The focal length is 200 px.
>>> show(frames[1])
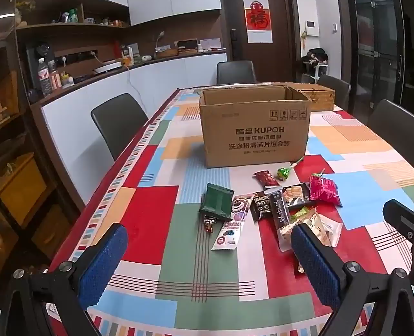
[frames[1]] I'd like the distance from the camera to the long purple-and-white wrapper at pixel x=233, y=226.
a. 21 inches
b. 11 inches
b.
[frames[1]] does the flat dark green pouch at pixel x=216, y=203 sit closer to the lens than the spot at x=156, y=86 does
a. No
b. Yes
b.
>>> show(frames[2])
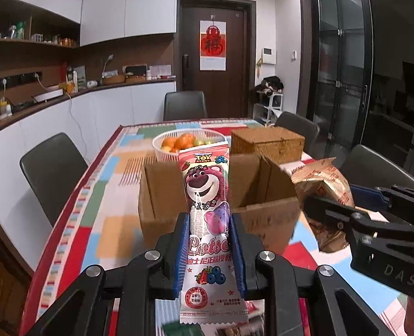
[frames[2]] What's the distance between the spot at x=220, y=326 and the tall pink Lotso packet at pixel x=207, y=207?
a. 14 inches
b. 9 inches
b.
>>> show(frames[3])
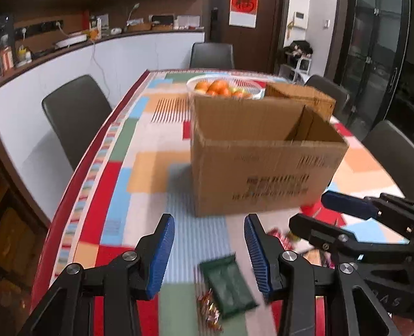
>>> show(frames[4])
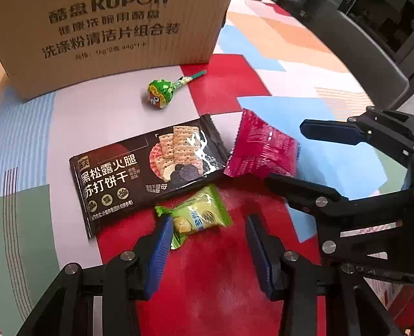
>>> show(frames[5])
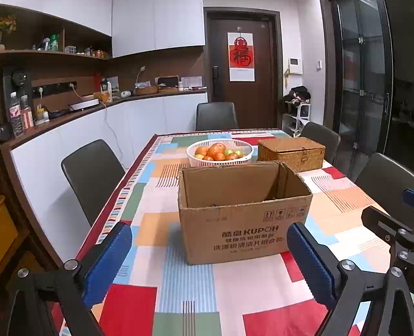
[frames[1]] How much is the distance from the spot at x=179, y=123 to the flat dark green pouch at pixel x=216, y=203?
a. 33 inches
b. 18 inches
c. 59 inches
b.
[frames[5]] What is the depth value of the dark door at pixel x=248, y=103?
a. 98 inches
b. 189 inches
a.
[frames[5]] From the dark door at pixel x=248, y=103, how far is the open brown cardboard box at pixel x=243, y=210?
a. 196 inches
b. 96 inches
b.
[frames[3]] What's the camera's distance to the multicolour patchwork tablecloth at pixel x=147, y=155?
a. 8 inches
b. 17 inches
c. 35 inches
b.
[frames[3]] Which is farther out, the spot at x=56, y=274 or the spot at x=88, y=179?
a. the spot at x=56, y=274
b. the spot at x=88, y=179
b.
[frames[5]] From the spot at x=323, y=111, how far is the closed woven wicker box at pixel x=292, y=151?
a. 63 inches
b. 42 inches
a.
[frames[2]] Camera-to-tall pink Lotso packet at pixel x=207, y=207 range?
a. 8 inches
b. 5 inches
b.
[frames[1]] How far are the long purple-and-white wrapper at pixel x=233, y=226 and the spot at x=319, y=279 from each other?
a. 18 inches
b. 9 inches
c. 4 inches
b.
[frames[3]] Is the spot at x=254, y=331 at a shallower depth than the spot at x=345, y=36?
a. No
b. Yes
b.
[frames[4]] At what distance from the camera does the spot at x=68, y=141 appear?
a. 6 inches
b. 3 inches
a.
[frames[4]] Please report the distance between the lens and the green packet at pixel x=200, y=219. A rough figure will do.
5 inches
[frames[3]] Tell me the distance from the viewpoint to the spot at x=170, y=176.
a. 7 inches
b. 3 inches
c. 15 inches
c.
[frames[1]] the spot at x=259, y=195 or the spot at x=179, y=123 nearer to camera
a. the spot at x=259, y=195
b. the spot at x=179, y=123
a.
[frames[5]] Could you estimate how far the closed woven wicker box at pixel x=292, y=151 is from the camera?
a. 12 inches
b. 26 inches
b.
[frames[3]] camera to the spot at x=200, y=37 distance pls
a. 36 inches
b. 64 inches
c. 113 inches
b.
